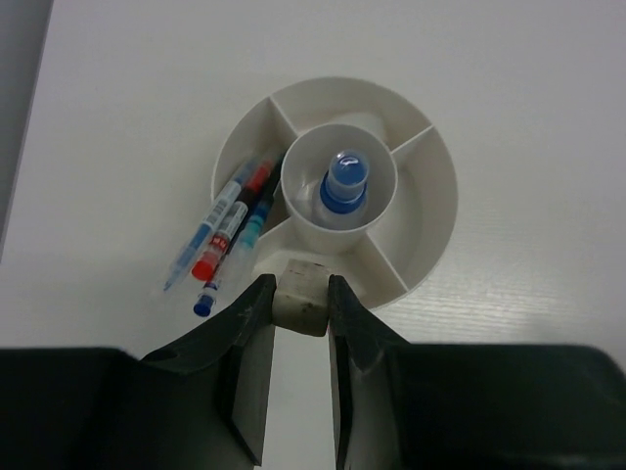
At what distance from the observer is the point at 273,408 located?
29.3 cm

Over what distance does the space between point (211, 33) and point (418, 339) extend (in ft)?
1.042

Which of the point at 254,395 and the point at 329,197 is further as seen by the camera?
the point at 329,197

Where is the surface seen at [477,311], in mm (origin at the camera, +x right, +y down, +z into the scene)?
(130, 57, 305)

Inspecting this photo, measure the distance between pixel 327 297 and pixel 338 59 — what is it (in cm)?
27.2

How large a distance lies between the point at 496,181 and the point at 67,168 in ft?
1.194

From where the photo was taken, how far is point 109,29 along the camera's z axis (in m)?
0.339

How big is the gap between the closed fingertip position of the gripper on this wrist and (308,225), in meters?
0.054

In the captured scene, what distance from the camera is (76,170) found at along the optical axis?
0.321 m

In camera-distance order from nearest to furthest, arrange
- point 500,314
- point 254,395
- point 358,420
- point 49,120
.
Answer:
1. point 358,420
2. point 254,395
3. point 500,314
4. point 49,120

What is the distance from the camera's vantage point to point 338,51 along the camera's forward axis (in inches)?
13.30

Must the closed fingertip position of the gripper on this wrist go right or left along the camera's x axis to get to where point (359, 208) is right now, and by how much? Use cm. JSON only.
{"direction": "right", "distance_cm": 2.8}

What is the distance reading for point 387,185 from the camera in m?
0.201

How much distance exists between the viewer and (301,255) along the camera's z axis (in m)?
0.287

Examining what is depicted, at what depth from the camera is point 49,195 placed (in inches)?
12.49

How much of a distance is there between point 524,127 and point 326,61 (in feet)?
0.600

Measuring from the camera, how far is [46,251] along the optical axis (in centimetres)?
31.0

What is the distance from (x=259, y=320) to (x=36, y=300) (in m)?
0.290

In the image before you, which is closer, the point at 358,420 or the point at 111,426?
the point at 111,426

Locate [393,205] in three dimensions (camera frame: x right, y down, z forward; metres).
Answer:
(0.063, -0.028, 0.311)

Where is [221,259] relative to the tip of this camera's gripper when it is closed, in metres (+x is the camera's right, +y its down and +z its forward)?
(-0.042, -0.006, 0.046)

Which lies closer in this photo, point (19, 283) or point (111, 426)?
point (111, 426)

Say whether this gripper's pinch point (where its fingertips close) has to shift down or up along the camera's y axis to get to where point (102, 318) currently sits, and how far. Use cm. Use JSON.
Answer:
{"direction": "down", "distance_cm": 4.6}

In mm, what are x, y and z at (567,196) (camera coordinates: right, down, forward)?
(213, -37, 320)

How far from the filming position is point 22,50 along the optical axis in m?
0.359

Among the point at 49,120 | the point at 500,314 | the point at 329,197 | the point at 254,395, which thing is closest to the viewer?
the point at 254,395

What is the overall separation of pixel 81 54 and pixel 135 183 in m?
0.132
